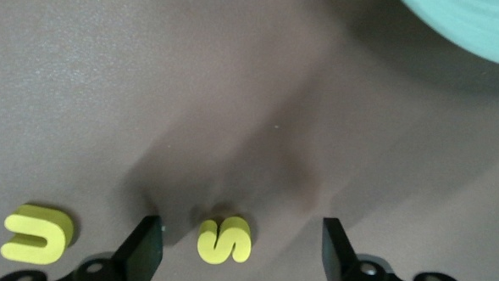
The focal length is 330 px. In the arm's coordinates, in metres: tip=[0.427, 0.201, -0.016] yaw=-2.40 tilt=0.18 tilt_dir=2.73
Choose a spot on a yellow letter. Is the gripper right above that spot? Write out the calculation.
Yellow letter: pixel (235, 233)
Going straight down, the gripper lands at: (244, 229)
Offset right in the image ≈ -0.005 m
Offset up in the image ≈ 0.008 m
Image right, in the arm's axes = (cos(yaw), sin(yaw)) = (cos(-2.40), sin(-2.40)) = (-0.737, -0.675)
Image up, in the arm's axes = (-sin(yaw), cos(yaw)) = (0.675, -0.737)
Move = offset right · image right + offset up · image up = -0.005 · (-0.737, -0.675) + 0.008 · (0.675, -0.737) = (0.009, -0.003) m
New position = tip + move = (0.427, 0.201) + (0.009, -0.003) = (0.436, 0.198) m
Distance to move = √(0.009² + (-0.003)²) = 0.009 m
Lined up (within 0.02 m)? 0.009 < 0.02, so yes
